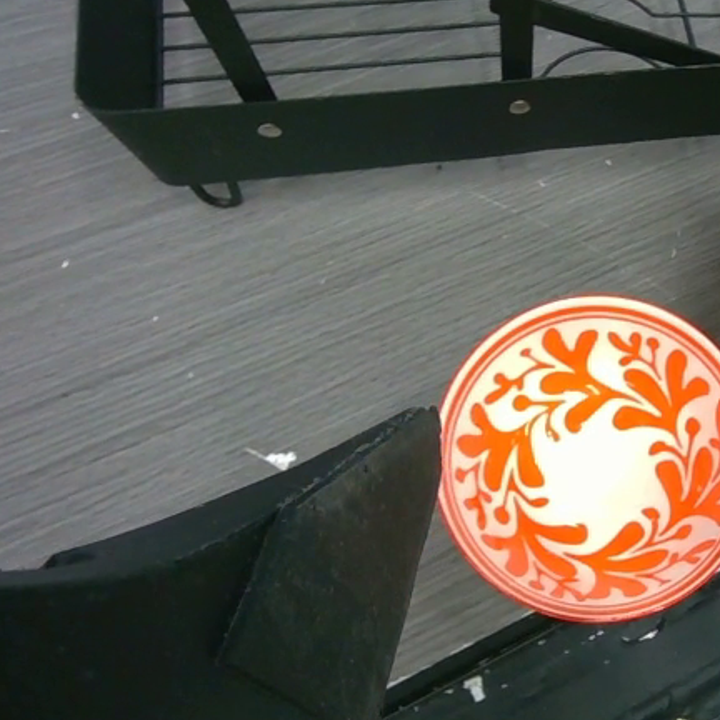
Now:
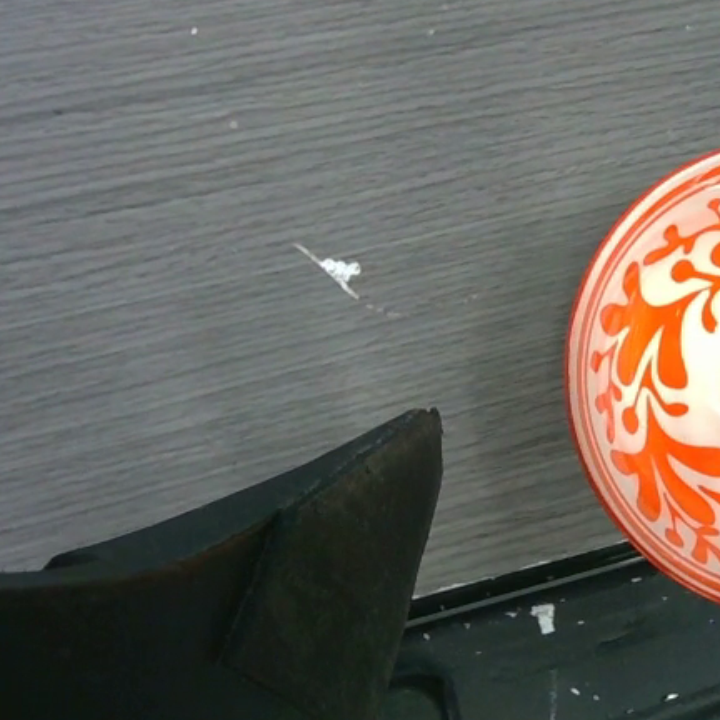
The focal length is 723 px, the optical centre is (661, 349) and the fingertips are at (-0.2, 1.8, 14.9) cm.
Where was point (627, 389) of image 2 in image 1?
[496, 494]
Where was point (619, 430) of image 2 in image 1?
[491, 522]
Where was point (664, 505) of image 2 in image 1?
[531, 568]
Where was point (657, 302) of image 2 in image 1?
[507, 428]
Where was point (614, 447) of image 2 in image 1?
[485, 533]
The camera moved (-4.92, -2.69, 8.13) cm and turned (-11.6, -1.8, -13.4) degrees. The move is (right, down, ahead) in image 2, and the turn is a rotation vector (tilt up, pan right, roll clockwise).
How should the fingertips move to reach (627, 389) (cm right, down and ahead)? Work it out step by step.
Match in image 1: (496, 494)
Lens distortion: small
Without the rotation = (496, 494) rotated by (11.6, 1.8, 13.4) degrees = (510, 308)
Parallax in x = 510 - 627 = -117 px
Pixels from centre = 510 - 661 = -151 px
Depth = (focal length * move right - pixels from centre * move ahead) / parallax = (723 * (-4.92) - (-151) * 8.13) / (-117) = (-3557.16 - (-1227.63)) / (-117) = -2329.53 / (-117) = 19.9 cm
Right of the camera = (x - centre x) * depth / focal length = (627 - 661) * 19.9 / 723 = -0.9 cm
Down from the camera = (y - centre y) * depth / focal length = (389 - 349) * 19.9 / 723 = 1.1 cm
Offset = (right, down, depth) - fingertips = (-0.9, 1.1, 19.9) - (-0.2, 1.8, 14.9) = (-0.7, -0.7, 5.0) cm
If I closed now, would that point be between the fingertips? no
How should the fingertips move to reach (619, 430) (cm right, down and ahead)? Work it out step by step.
Match in image 1: (491, 522)
Lens distortion: small
Without the rotation = (491, 522) rotated by (11.6, 1.8, 13.4) degrees = (500, 333)
Parallax in x = 500 - 619 = -119 px
Pixels from centre = 500 - 661 = -161 px
Depth = (focal length * move right - pixels from centre * move ahead) / parallax = (723 * (-4.92) - (-161) * 8.13) / (-119) = (-3557.16 - (-1308.93)) / (-119) = -2248.23 / (-119) = 18.9 cm
Right of the camera = (x - centre x) * depth / focal length = (619 - 661) * 18.9 / 723 = -1.1 cm
Down from the camera = (y - centre y) * depth / focal length = (430 - 349) * 18.9 / 723 = 2.1 cm
Offset = (right, down, depth) - fingertips = (-1.1, 2.1, 18.9) - (-0.2, 1.8, 14.9) = (-0.9, 0.3, 4.0) cm
If I closed now, would that point be between the fingertips? no
